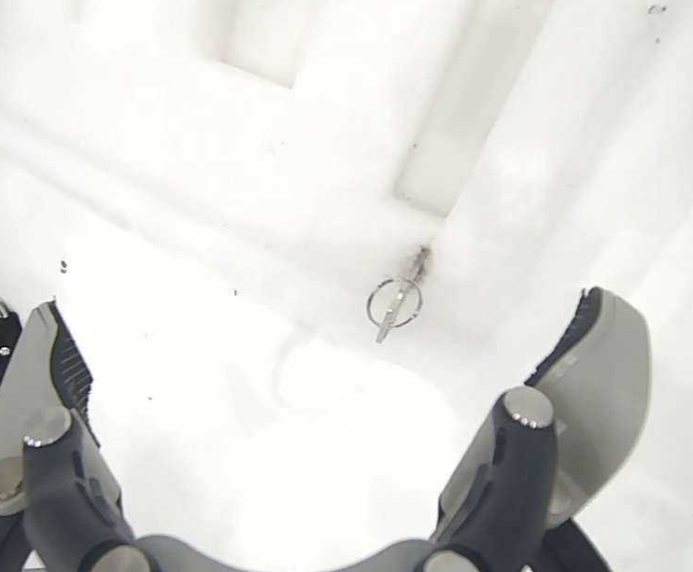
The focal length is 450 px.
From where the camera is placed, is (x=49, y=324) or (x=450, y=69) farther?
(x=450, y=69)

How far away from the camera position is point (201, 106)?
6.99 inches

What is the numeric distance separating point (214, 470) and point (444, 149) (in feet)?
0.822

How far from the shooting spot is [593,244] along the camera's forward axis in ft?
0.518

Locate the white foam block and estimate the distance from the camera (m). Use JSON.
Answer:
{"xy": [166, 111], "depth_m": 0.182}

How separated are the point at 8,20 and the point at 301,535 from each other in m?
0.331

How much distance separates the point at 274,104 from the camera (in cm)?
16.9

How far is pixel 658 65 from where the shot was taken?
0.131 meters

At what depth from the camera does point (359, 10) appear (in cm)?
15.2

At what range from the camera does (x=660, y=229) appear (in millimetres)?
167

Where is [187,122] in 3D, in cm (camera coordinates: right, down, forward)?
(-6.8, -7.0, 18.1)

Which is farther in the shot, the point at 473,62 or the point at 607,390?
the point at 473,62

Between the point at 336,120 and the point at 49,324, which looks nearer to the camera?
the point at 49,324

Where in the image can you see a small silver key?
(399, 298)

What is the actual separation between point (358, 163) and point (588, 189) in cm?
7.8

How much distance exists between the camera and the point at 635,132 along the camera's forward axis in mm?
139

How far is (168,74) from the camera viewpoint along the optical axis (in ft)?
0.582

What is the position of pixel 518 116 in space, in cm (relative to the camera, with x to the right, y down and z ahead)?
(5.5, -5.6, 14.6)
